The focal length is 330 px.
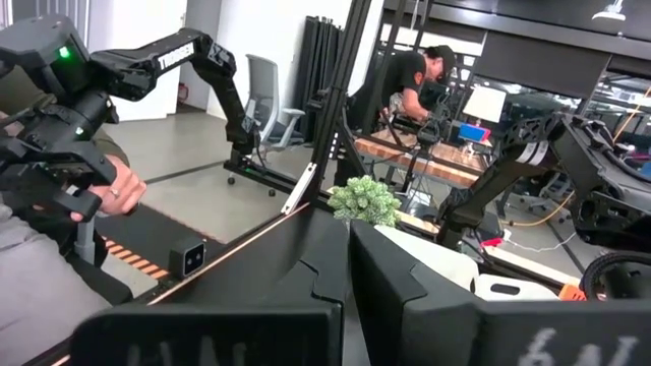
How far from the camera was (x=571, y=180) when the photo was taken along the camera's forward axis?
0.358 metres

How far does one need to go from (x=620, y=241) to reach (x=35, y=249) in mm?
989

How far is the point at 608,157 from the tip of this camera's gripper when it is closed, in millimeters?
364

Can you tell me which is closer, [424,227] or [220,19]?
[424,227]

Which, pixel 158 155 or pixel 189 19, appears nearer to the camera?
pixel 158 155

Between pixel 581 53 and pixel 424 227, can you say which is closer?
pixel 424 227

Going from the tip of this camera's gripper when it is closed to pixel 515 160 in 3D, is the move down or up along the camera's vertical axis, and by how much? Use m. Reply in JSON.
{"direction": "up", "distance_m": 0.056}

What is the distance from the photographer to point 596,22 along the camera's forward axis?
162.59 inches

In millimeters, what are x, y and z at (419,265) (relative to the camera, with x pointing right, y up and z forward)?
(20, -18, 72)

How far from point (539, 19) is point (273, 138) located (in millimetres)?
3989

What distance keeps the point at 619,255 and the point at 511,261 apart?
25.07 inches

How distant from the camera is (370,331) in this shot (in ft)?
0.264

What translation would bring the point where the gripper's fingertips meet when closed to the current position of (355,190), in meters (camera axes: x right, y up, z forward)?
(0.054, 0.003, 0.609)

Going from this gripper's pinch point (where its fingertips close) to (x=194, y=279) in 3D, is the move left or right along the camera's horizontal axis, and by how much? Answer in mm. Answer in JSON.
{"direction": "left", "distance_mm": 207}

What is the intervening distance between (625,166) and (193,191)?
2819 millimetres

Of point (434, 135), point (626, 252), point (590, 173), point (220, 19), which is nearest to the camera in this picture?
point (626, 252)

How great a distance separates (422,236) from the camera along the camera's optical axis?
853 mm

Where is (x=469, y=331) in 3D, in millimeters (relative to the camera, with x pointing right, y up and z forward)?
(16, -16, 36)

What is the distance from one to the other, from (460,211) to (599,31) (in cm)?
504.0

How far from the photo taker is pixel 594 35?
4156mm

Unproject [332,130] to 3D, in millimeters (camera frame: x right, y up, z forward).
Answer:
(18, 140, 883)

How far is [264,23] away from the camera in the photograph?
3783 mm

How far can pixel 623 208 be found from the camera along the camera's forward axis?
0.855 feet

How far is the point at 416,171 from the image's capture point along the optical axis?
6.206 feet

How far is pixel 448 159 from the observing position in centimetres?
204.0

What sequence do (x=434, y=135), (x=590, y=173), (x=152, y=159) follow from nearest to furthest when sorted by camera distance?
(x=590, y=173), (x=434, y=135), (x=152, y=159)

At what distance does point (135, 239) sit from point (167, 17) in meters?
2.866
